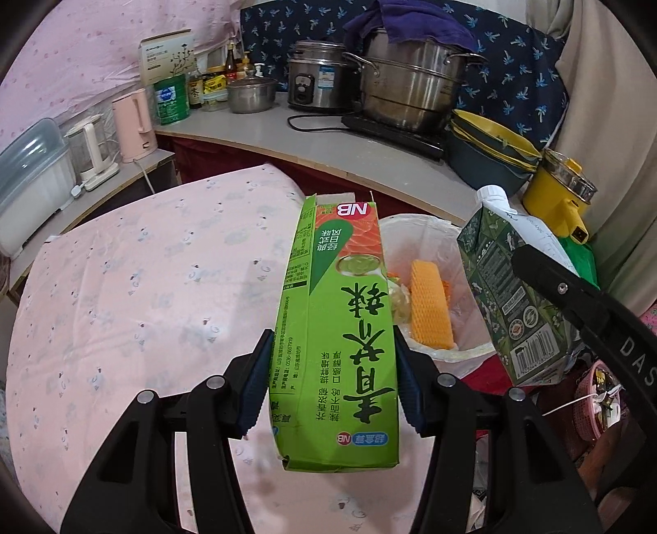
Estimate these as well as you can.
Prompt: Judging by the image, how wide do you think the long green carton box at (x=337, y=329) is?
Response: 2.1 inches

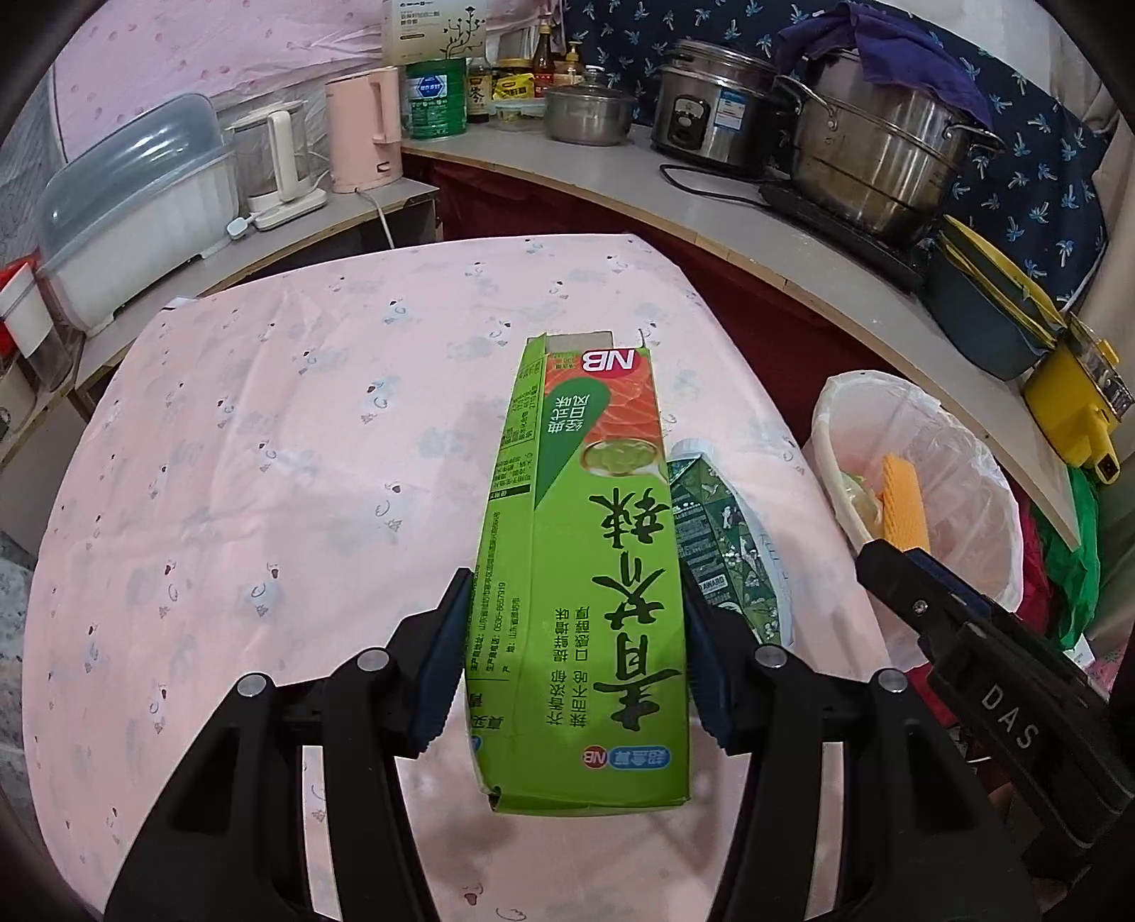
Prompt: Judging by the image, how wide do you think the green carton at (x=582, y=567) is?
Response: 2.1 inches

